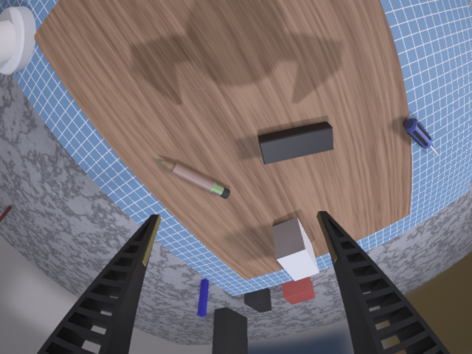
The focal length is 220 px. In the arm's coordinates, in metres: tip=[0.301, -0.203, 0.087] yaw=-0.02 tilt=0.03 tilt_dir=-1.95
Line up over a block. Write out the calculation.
Block: pixel (295, 142)
Where the gripper would land: (238, 138)
Error right in the picture ≈ 0.056 m
Error up in the picture ≈ 0.004 m
Picture right, in the arm's axes = (cos(yaw), sin(yaw)) = (cos(-0.02), sin(-0.02)) = (1.000, -0.020)
Picture up, in the arm's axes = (-sin(yaw), cos(yaw)) = (0.020, 1.000)
Move = error right · picture right + error up · picture up = 0.056 · (1.000, -0.020) + 0.004 · (0.020, 1.000) = (0.056, 0.003) m
New position = tip + move = (0.301, -0.203) + (0.056, 0.003) = (0.357, -0.200) m
Length of the move = √(0.056² + 0.003²) = 0.056 m
Lined up before the move (within 0.02 m)? 0.056 ≥ 0.02, so no
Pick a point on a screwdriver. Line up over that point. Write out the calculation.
Screwdriver: pixel (419, 133)
Where the gripper would land: (238, 138)
Error right in the picture ≈ 0.214 m
Error up in the picture ≈ 0.024 m
Picture right, in the arm's axes = (cos(yaw), sin(yaw)) = (cos(-0.02), sin(-0.02)) = (1.000, -0.020)
Picture up, in the arm's axes = (-sin(yaw), cos(yaw)) = (0.020, 1.000)
Move = error right · picture right + error up · picture up = 0.214 · (1.000, -0.020) + 0.024 · (0.020, 1.000) = (0.214, 0.020) m
New position = tip + move = (0.301, -0.203) + (0.214, 0.020) = (0.515, -0.183) m
Length of the move = √(0.214² + 0.020²) = 0.215 m
Lined up before the move (within 0.02 m)? 0.215 ≥ 0.02, so no
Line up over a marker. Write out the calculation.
Marker: pixel (197, 179)
Where the gripper would land: (238, 138)
Error right in the picture ≈ -0.047 m
Error up in the picture ≈ -0.044 m
Picture right, in the arm's axes = (cos(yaw), sin(yaw)) = (cos(-0.02), sin(-0.02)) = (1.000, -0.020)
Picture up, in the arm's axes = (-sin(yaw), cos(yaw)) = (0.020, 1.000)
Move = error right · picture right + error up · picture up = -0.047 · (1.000, -0.020) + (-0.044) · (0.020, 1.000) = (-0.048, -0.043) m
New position = tip + move = (0.301, -0.203) + (-0.048, -0.043) = (0.253, -0.246) m
Length of the move = √((-0.048)² + (-0.043)²) = 0.064 m
Lined up before the move (within 0.02 m)? 0.064 ≥ 0.02, so no
